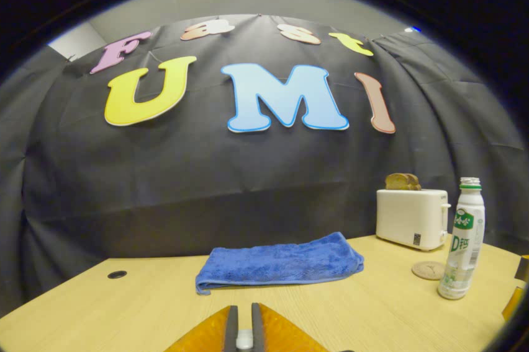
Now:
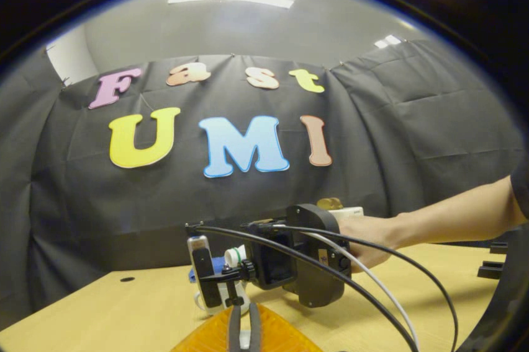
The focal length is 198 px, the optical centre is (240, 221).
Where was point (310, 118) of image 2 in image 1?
[365, 76]
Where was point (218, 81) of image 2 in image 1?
[244, 34]
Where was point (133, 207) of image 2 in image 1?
[130, 176]
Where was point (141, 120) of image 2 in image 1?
[146, 73]
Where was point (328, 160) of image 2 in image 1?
[391, 127]
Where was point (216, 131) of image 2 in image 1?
[245, 77]
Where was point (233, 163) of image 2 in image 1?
[270, 115]
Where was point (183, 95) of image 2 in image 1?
[201, 47]
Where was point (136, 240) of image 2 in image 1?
[134, 220]
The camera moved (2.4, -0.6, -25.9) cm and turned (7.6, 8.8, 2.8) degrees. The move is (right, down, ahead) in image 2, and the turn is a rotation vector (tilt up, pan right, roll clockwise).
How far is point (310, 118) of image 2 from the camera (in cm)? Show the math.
Same point in image 1: (365, 76)
Lens distortion: too large to triangulate
Estimated depth ≈ 89.9 cm
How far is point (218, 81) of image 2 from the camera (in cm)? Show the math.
Same point in image 1: (244, 34)
Lens distortion: too large to triangulate
Estimated depth ≈ 81.7 cm
